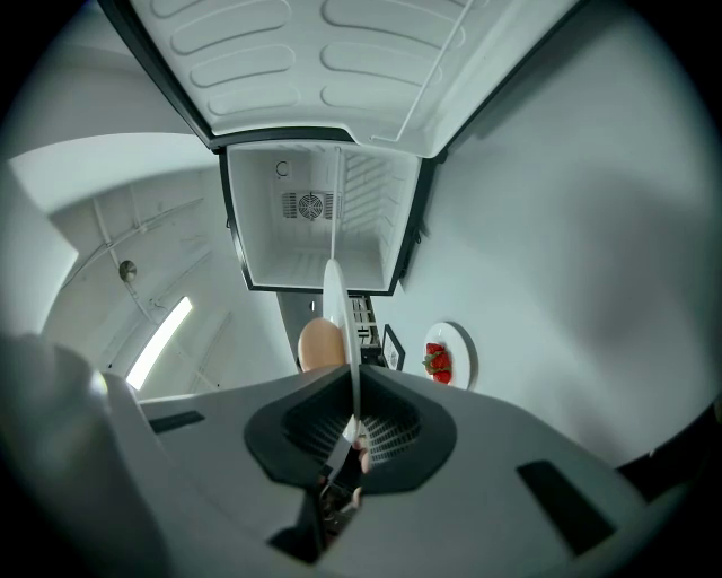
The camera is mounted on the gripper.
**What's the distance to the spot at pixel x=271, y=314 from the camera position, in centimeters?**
Roughly 335.7 cm.

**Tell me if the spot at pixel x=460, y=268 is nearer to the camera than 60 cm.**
yep

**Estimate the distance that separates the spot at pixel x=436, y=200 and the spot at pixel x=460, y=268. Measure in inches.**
Straight line: 6.9 in.

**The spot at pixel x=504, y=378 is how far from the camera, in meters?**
Estimated at 0.167 m.

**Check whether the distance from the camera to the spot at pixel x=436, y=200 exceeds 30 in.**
nope

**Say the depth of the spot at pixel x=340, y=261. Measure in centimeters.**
58.9 cm.

